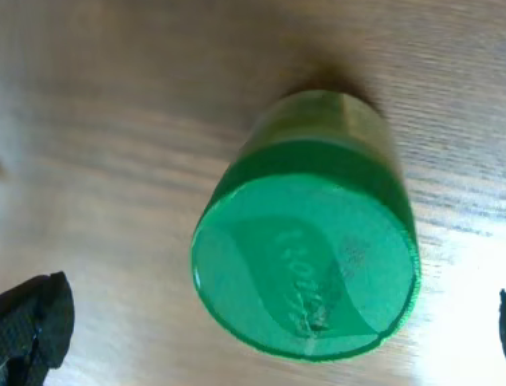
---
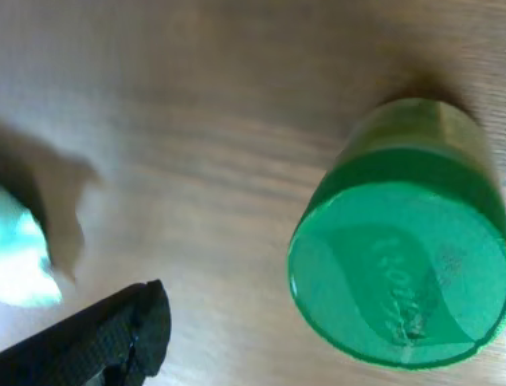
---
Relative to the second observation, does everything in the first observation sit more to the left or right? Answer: left
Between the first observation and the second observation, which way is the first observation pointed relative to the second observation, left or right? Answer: right
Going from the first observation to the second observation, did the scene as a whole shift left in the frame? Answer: no
